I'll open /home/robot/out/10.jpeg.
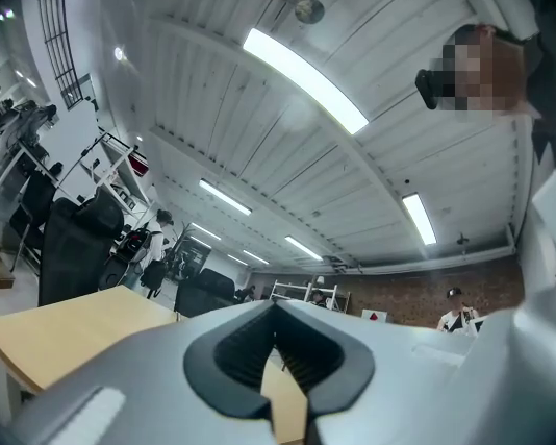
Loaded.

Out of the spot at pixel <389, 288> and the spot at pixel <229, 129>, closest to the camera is the spot at pixel <229, 129>.
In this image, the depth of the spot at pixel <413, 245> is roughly 194 cm.
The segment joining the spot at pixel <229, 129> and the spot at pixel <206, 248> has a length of 292 cm.
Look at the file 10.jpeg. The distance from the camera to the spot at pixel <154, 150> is 207 cm.
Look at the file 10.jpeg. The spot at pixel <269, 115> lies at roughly 123 cm from the camera.
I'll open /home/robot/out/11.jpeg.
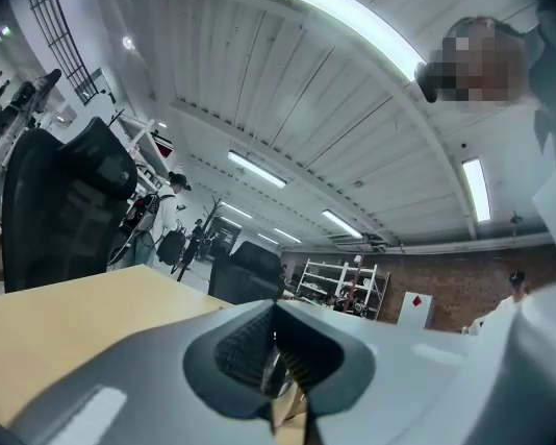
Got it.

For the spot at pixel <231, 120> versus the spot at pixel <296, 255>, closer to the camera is the spot at pixel <231, 120>.
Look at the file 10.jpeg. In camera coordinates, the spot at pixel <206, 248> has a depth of 359 cm.
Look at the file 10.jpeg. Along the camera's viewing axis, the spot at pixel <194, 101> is 127 cm out.
